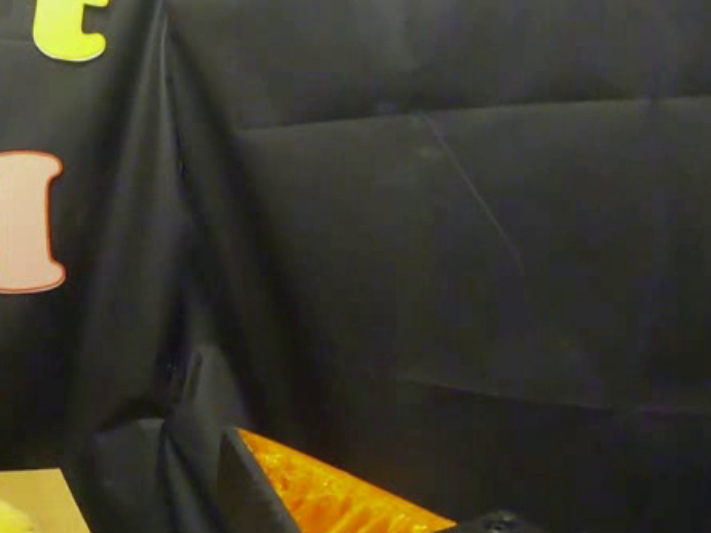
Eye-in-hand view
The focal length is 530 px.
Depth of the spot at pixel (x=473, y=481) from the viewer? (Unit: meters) Approx. 0.52 meters.
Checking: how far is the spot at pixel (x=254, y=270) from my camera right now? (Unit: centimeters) Approx. 69 centimeters.
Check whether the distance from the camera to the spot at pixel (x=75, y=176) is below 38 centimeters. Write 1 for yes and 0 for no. 0
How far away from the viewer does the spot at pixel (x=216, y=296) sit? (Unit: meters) Approx. 0.74 meters.
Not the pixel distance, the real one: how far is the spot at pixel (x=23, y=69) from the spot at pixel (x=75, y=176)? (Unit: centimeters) Approx. 23 centimeters.
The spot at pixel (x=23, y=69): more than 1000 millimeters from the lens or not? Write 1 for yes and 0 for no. 0
